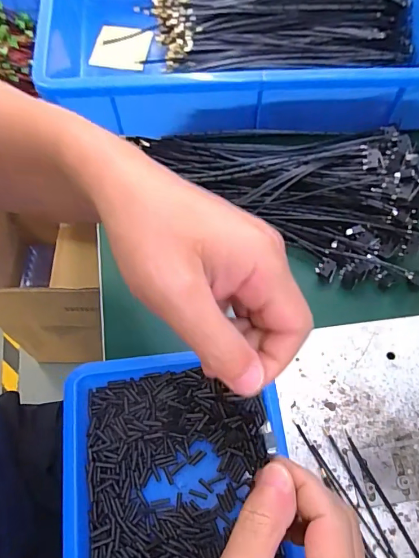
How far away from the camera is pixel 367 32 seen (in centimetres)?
58.6

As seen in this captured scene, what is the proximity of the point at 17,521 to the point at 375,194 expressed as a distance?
498mm

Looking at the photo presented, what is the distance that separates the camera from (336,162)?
0.440m

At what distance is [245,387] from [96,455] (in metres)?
0.176

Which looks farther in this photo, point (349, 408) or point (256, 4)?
point (256, 4)

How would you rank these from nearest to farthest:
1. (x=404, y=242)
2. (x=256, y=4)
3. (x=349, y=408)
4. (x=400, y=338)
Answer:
(x=349, y=408)
(x=400, y=338)
(x=404, y=242)
(x=256, y=4)

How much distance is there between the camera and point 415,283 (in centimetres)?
40.8

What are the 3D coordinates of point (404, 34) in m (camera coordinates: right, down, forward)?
(0.244, -0.283, 0.586)

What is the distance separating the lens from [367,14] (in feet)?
1.938

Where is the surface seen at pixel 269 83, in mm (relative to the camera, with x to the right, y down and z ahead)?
(63, -179, 469)

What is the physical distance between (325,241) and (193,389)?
202 mm

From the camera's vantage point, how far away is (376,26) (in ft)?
1.927

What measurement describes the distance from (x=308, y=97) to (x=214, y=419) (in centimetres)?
35.5

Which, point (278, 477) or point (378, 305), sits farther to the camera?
point (378, 305)

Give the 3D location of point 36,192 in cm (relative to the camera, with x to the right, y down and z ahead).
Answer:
(-10.3, -4.5, 28.4)

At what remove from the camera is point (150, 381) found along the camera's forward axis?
1.138 feet

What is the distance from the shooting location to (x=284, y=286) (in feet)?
0.674

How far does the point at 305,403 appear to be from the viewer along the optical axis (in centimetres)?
33.0

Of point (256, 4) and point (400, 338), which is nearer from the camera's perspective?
point (400, 338)

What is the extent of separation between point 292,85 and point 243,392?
1.206 feet

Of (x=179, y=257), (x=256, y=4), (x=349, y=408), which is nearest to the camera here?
(x=179, y=257)

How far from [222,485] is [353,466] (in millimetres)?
106

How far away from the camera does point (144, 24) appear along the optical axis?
597mm
